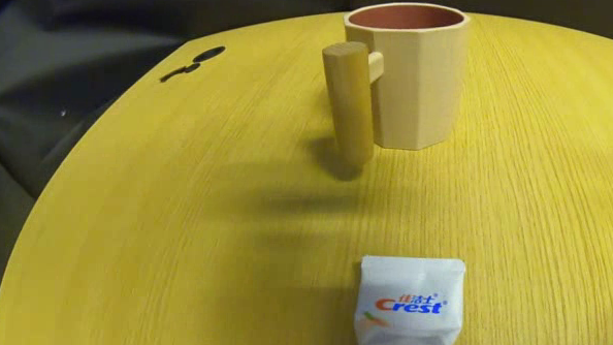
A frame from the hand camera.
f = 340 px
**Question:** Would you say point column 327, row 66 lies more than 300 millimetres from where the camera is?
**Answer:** No.

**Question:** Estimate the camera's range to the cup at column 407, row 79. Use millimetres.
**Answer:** It's 178 millimetres away.

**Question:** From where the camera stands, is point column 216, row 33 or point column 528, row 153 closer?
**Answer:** Point column 528, row 153 sits closer.

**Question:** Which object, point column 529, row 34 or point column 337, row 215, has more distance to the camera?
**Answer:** Looks like point column 529, row 34.

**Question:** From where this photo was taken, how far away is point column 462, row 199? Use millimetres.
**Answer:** 181 millimetres.

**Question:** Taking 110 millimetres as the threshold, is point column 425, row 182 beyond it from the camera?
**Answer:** Yes.

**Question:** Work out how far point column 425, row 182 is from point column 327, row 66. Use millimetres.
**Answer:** approx 103 millimetres

